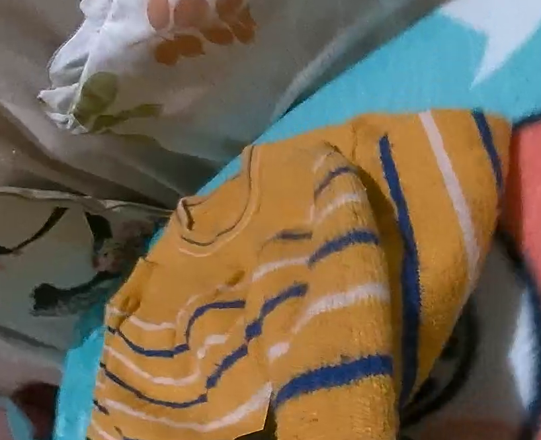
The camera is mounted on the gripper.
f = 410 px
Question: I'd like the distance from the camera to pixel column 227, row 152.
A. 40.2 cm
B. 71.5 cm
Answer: A. 40.2 cm

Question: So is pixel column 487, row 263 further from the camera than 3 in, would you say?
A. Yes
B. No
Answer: A. Yes

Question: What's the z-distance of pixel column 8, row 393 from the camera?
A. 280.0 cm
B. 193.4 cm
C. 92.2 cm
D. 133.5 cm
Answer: D. 133.5 cm

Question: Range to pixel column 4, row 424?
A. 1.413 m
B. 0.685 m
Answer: A. 1.413 m

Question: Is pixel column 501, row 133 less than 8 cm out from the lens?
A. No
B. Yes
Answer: A. No

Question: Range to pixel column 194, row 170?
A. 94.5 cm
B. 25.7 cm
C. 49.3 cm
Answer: C. 49.3 cm

